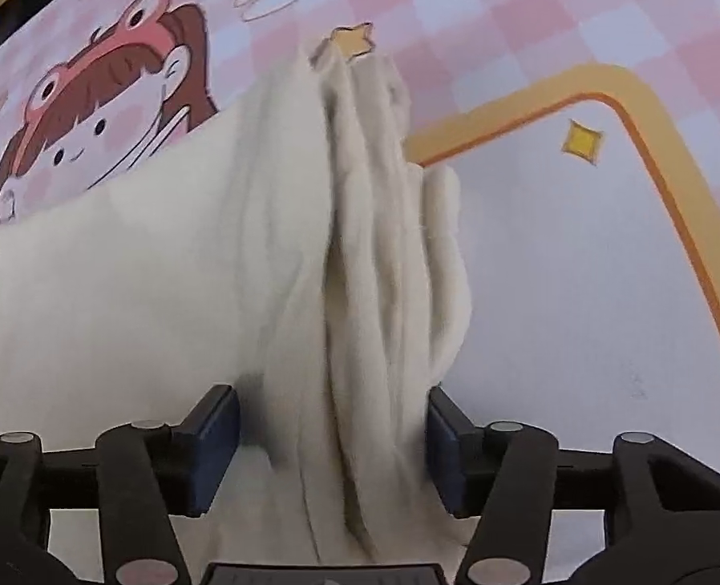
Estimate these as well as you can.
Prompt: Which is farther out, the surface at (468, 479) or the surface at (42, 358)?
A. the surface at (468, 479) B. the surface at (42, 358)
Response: B.

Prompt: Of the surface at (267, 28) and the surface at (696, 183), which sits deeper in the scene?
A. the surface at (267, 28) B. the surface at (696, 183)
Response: A.

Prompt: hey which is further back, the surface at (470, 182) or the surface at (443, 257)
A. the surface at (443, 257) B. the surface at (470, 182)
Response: B.

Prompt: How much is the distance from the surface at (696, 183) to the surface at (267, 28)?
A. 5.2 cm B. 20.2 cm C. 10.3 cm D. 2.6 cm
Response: B.

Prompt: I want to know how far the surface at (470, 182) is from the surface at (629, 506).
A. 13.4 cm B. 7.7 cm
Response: A.

